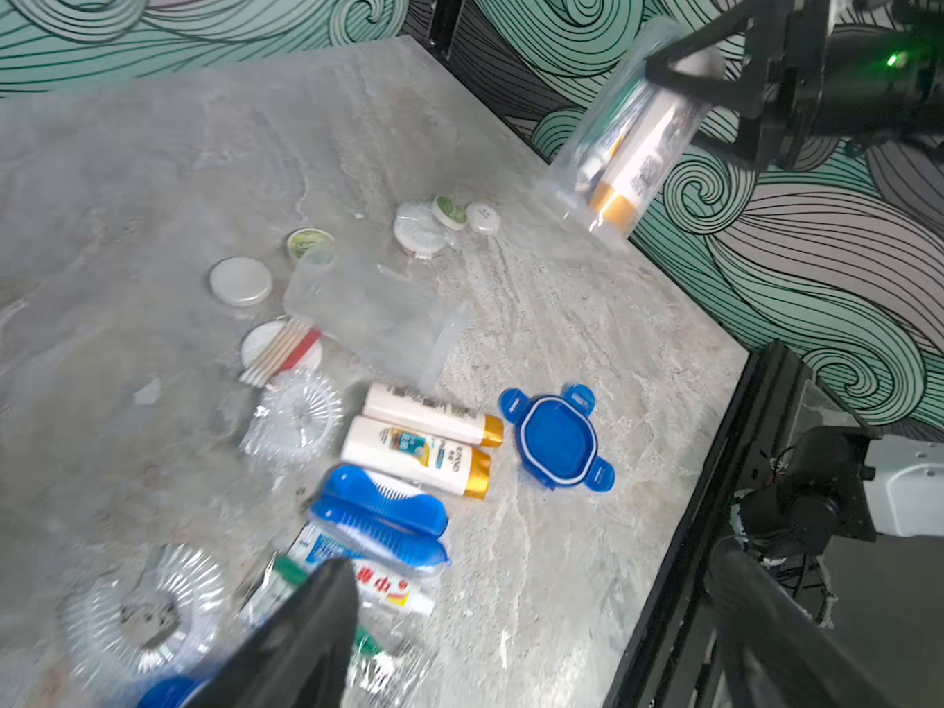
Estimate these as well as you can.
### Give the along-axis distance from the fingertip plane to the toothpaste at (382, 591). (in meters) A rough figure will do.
0.14 meters

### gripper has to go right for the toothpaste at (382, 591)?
No

